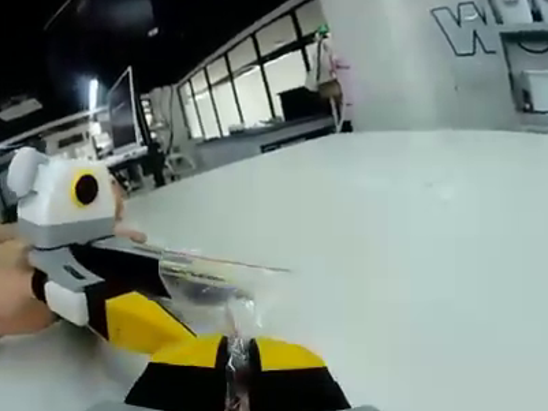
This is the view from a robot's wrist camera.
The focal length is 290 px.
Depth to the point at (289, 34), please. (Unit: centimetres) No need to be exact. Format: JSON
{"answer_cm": 347}
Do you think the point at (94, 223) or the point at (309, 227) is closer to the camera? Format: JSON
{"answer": "point at (94, 223)"}
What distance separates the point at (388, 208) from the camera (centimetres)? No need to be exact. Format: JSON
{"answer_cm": 34}
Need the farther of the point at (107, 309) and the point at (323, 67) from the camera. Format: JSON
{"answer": "point at (323, 67)"}
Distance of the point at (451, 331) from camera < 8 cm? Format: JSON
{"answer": false}
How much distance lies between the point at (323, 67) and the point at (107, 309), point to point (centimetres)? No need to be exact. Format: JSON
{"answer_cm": 269}
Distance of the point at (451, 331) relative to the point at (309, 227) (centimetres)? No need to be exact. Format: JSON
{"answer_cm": 22}
